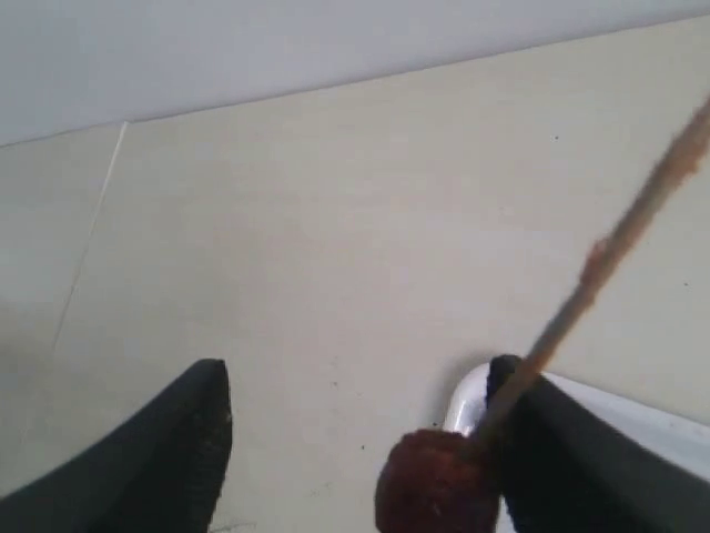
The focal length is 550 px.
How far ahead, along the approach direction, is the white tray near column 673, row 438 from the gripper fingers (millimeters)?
around 88 millimeters

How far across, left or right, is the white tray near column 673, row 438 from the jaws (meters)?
right: 0.135 meters

